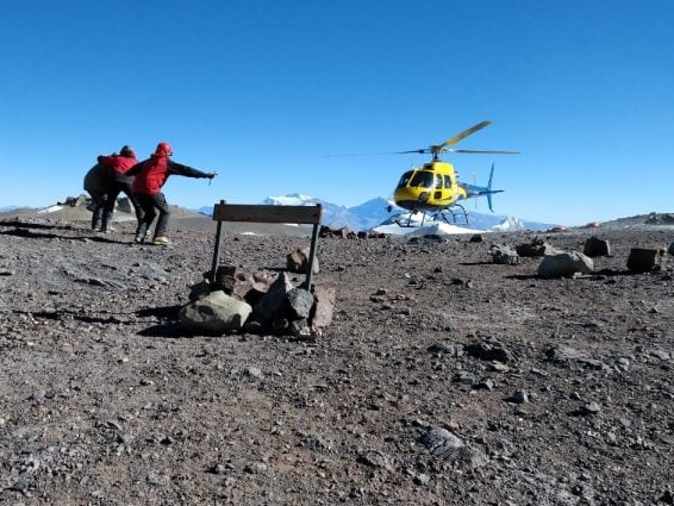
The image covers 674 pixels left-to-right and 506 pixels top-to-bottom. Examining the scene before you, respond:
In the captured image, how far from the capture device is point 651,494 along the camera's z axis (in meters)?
3.43

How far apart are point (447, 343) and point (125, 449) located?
11.6ft

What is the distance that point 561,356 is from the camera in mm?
5595

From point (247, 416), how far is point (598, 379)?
10.4 feet

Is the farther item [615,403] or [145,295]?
[145,295]

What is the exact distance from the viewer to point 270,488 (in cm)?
333

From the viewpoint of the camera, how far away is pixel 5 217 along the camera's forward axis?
1716 cm

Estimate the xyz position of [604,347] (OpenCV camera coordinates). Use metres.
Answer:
(2.86, 1.01, 6.02)

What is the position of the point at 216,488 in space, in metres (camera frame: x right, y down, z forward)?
(-0.71, 1.38, 3.29)

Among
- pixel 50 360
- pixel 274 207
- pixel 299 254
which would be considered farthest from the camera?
pixel 299 254

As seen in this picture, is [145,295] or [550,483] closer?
[550,483]

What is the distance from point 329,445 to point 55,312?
15.9 ft

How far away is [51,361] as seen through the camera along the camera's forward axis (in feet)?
17.5

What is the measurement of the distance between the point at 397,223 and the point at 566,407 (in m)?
30.3

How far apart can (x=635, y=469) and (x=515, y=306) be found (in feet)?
14.4

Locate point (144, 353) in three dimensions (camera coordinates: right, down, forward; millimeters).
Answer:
(-1929, 1009, 5728)

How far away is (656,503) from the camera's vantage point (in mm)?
3343

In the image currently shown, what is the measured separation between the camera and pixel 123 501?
3.10 m

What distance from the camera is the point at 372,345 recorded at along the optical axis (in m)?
6.14

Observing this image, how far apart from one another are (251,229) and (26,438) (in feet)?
67.7

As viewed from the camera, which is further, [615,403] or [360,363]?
[360,363]

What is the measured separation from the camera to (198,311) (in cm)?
645

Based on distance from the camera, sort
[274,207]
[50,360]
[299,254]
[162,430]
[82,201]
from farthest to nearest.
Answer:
[82,201]
[299,254]
[274,207]
[50,360]
[162,430]
